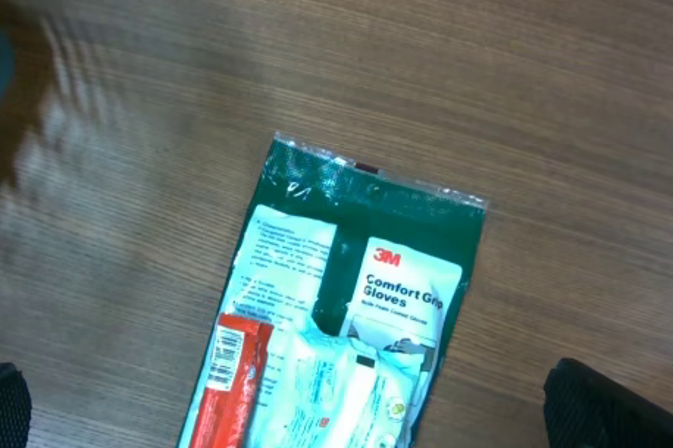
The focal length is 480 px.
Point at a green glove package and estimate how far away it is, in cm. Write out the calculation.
Position in the image: (350, 272)
Opposite edges: (221, 299), (440, 367)
Apparent size = sqrt((440 - 221)^2 + (367 - 299)^2) = 229 px
Real size ≈ 13.7 cm
Distance = focal length * real size / apparent size = 480 * 13.7 / 229 = 28.7 cm
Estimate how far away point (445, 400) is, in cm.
28.4
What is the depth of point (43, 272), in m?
0.290
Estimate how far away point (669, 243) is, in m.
0.306
